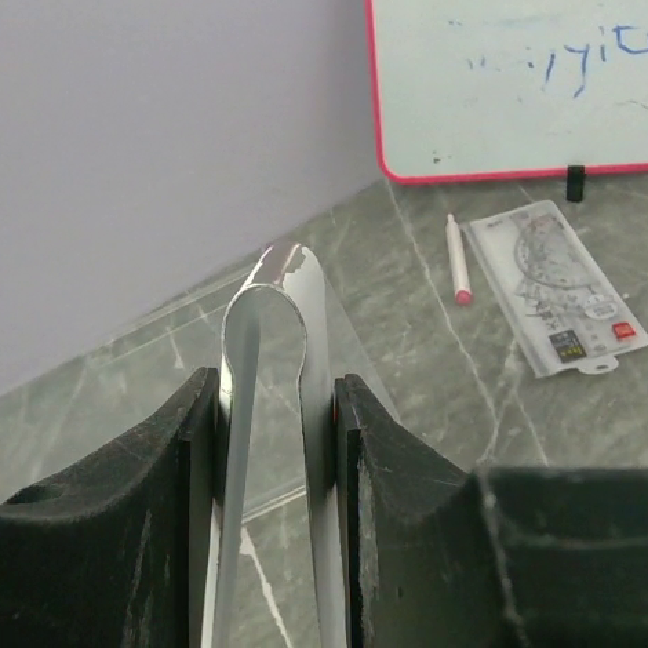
> From the wrist camera, does the pen show up left or right of the gripper? Return JSON.
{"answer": "right"}
